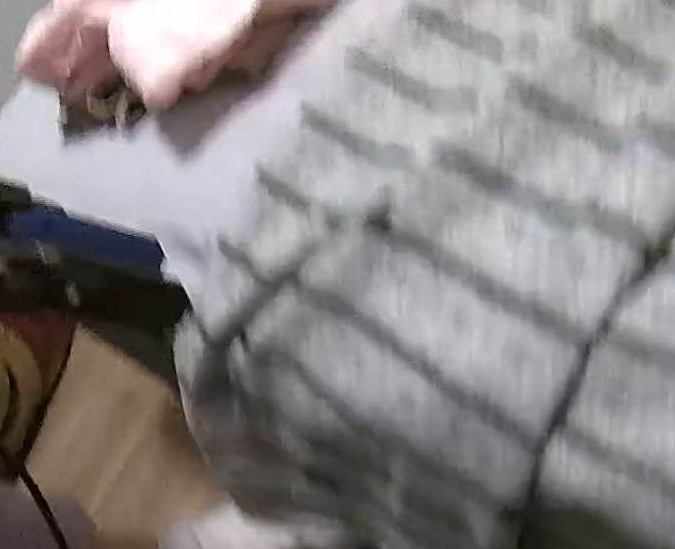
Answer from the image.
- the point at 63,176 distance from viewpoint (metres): 0.403
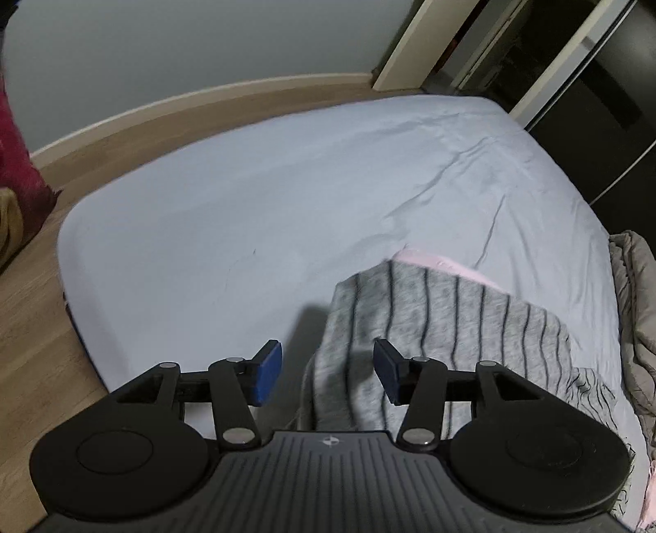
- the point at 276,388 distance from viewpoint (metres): 0.211
